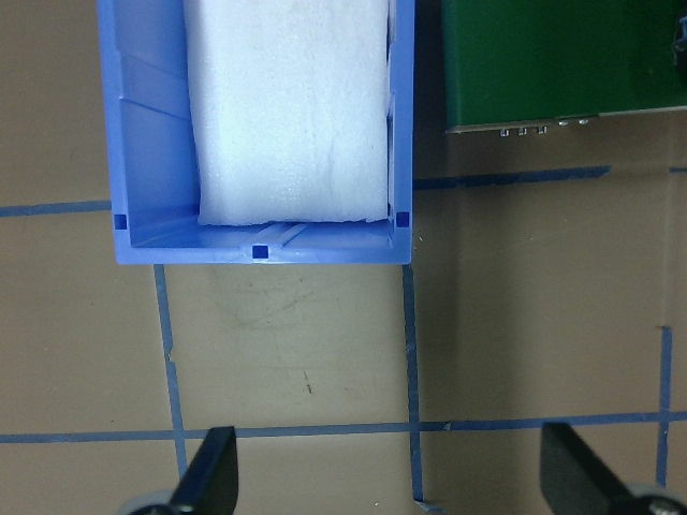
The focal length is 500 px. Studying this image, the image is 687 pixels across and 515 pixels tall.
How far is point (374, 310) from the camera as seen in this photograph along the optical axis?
48.1cm

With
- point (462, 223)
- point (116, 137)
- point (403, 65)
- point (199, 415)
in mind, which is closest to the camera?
point (403, 65)

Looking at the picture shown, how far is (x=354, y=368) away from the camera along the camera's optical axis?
0.491 meters

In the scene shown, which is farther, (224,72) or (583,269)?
(583,269)

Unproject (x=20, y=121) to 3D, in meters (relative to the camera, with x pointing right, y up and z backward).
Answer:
(-0.309, 0.131, -0.470)

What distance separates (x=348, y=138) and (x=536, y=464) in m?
0.367

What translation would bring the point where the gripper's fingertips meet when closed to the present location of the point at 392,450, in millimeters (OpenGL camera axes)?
(34, -135, -342)

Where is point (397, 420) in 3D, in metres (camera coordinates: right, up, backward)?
(0.051, -0.160, -0.497)

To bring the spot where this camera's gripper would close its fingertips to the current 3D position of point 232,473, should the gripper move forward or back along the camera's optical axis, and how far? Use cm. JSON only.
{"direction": "back", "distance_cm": 2.0}

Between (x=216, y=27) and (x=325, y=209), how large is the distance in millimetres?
176

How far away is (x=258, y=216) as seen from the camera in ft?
1.434

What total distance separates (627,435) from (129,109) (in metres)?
0.525

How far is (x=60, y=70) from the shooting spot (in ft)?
1.511

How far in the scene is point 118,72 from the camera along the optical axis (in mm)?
325

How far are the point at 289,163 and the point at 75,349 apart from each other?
29.4cm

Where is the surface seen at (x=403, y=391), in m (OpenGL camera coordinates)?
(0.056, -0.130, -0.492)

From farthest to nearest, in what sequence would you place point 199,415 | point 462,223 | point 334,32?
1. point 199,415
2. point 462,223
3. point 334,32

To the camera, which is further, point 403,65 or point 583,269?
point 583,269

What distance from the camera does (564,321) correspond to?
1.548 feet

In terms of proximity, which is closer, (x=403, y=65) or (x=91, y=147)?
(x=403, y=65)

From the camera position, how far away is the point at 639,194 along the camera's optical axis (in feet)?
1.475

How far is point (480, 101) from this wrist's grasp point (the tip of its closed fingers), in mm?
289

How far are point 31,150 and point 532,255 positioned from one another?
48.5 centimetres

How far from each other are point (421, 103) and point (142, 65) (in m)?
0.232

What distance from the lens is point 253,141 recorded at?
1.396 ft

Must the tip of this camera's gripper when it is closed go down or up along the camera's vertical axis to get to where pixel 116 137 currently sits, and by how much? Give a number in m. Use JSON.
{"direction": "up", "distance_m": 0.138}

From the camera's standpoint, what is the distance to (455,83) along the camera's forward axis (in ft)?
1.224
